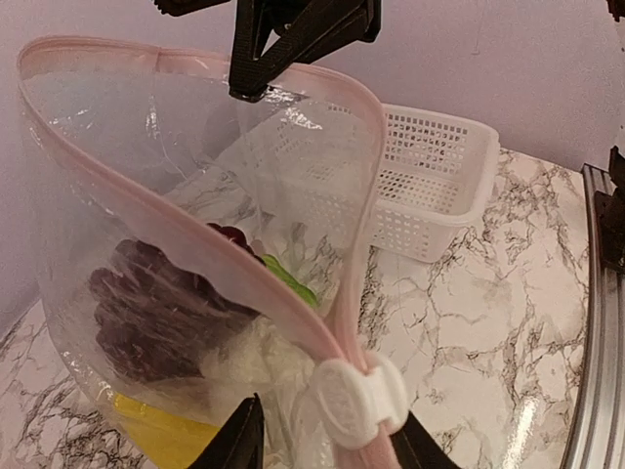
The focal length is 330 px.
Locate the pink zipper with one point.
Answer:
[196, 235]

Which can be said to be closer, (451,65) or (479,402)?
(479,402)

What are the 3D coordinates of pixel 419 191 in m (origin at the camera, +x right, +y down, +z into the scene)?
(0.158, -0.078, 0.497)

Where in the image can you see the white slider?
(356,396)

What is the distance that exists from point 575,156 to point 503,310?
0.470 m

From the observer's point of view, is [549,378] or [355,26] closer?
[355,26]

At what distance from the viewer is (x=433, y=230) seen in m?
0.321

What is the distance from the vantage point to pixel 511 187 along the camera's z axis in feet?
1.621

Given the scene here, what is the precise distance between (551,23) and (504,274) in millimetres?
488

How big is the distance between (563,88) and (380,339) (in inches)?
23.48

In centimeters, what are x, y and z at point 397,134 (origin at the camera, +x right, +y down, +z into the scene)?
(13.2, -17.8, 52.1)

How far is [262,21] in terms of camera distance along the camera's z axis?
0.144 m

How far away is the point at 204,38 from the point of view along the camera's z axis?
55.6 cm

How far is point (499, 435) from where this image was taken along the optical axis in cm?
23.2

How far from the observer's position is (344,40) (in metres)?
0.151

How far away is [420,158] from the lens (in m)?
0.521

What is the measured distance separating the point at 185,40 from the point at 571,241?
29.70 inches

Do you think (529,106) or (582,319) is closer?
(582,319)

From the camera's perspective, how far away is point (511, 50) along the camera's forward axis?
0.495 m
